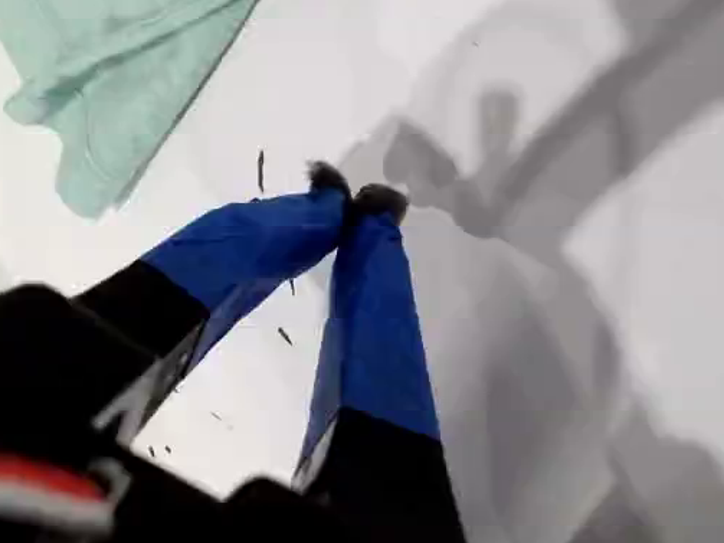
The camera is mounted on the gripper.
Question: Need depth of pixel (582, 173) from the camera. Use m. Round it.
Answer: 0.16

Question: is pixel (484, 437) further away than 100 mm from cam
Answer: Yes

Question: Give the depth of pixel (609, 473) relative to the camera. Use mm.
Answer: 177

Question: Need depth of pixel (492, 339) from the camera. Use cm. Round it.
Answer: 18

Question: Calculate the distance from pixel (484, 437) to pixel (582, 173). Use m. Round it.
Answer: 0.08

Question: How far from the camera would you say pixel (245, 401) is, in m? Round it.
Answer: 0.24

